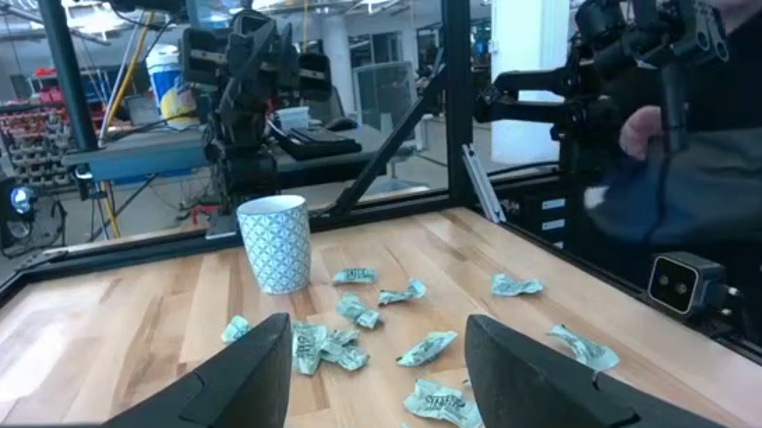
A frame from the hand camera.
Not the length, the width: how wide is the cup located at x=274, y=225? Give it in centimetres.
7.3 centimetres wide.
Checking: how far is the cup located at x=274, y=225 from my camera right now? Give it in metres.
The cup located at x=274, y=225 sits about 0.495 metres away.
